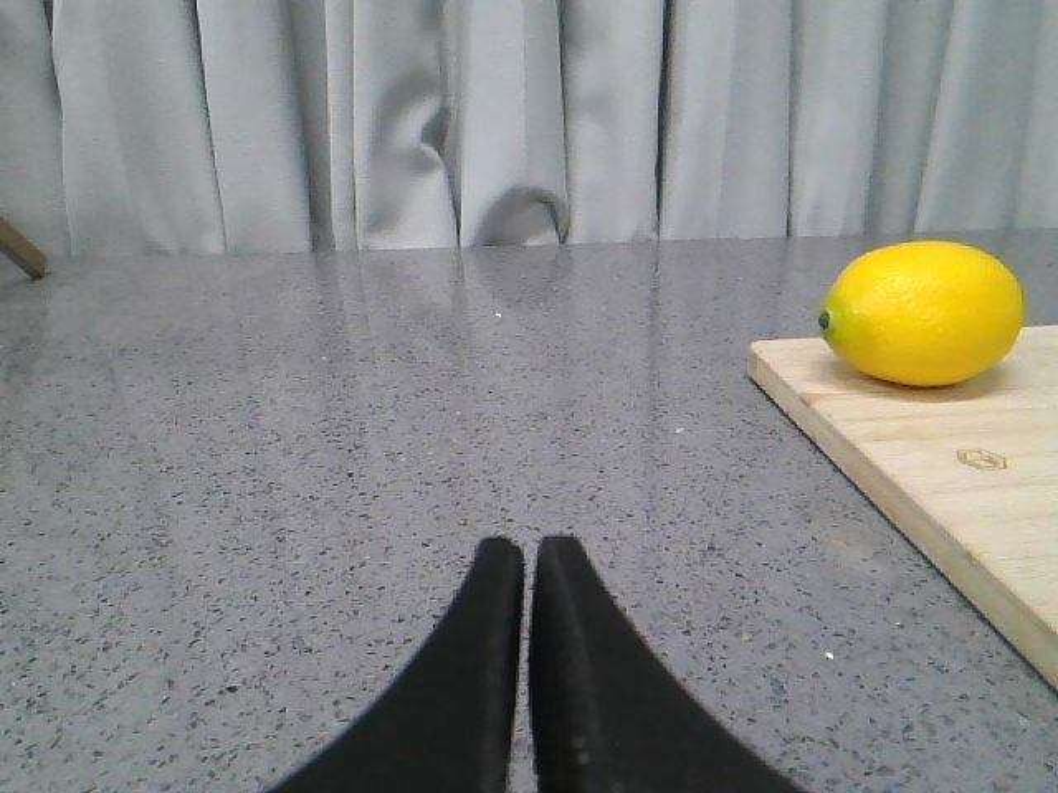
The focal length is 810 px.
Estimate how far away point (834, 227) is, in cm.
74.1
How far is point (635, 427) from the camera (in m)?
0.375
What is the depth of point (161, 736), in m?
0.212
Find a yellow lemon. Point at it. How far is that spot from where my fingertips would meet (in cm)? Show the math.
Where the fingertips would meet: at (527, 594), depth ≈ 11.6 cm
Yellow lemon: at (923, 313), depth ≈ 33.6 cm
Forward = object depth − fingertip depth = 33.6 − 11.6 = 22.0 cm
Right of the fingertips ≈ 16.1 cm
Down from the fingertips ≈ -5.4 cm
Total distance = √(forward² + right² + down²) = √(22.0² + 16.1² + (-5.4)²) = 27.8 cm
